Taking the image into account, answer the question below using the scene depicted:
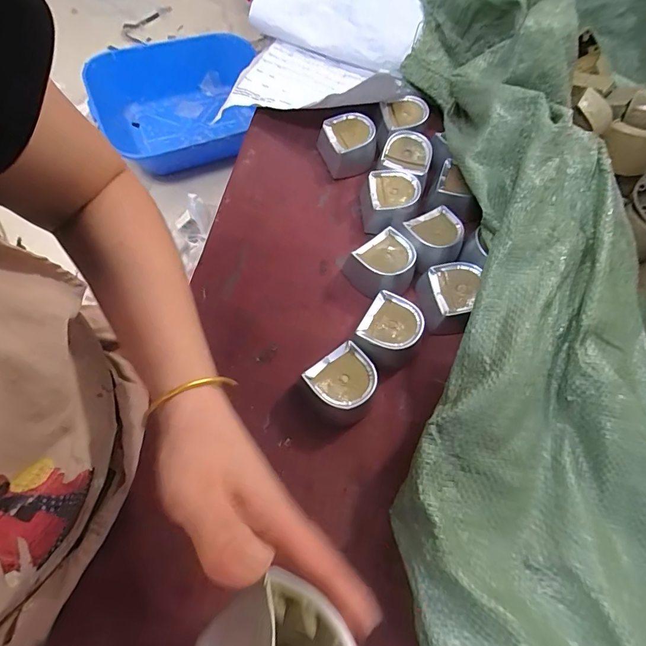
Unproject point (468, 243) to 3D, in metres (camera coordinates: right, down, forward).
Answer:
(0.156, -0.086, 0.424)

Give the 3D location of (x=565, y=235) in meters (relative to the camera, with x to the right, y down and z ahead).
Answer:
(0.208, -0.075, 0.340)

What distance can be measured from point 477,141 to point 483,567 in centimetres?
36.0

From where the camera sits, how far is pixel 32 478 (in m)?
0.222

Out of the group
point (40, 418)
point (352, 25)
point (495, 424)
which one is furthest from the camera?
point (352, 25)

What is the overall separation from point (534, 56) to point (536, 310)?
27.3 centimetres

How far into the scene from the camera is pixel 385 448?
35.7 cm

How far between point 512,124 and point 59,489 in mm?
464

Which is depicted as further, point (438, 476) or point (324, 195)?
point (324, 195)

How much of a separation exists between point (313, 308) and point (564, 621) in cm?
32.1

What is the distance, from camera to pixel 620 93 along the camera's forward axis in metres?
0.481

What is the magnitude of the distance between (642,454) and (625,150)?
38.7 cm

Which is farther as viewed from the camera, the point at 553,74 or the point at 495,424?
the point at 553,74

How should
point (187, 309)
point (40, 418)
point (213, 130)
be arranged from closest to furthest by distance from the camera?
1. point (40, 418)
2. point (187, 309)
3. point (213, 130)

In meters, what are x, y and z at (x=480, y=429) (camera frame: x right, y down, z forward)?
(0.120, 0.081, 0.300)

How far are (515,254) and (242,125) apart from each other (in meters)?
1.387

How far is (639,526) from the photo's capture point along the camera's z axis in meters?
0.298

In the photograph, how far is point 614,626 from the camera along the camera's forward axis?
0.260 metres

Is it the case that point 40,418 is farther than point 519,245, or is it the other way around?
point 519,245

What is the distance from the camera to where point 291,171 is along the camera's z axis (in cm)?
49.7

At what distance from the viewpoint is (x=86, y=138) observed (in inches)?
10.35

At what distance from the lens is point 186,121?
1446 mm

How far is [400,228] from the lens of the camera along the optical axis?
420mm
